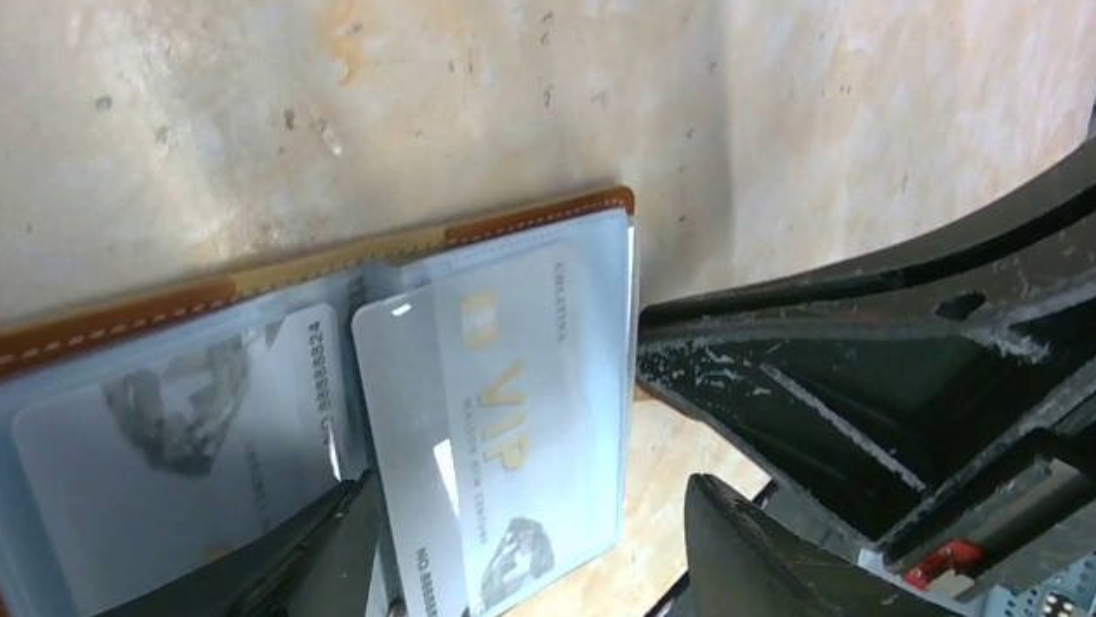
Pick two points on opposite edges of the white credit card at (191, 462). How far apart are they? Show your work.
Real size ≈ 5.0 cm
Opposite edges: (41, 516), (346, 407)
Size in the image = √((346 - 41)² + (516 - 407)²) = 324 px
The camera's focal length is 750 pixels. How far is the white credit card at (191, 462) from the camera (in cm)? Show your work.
Distance from the camera = focal length · real size / size in the image = 750 · 5.0 / 324 = 11.6 cm
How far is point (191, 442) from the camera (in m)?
0.121
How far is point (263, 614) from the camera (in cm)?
8.6
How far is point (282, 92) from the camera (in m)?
0.123
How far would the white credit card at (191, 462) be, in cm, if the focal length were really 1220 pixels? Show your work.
Distance from the camera = focal length · real size / size in the image = 1220 · 5.0 / 324 = 18.8 cm
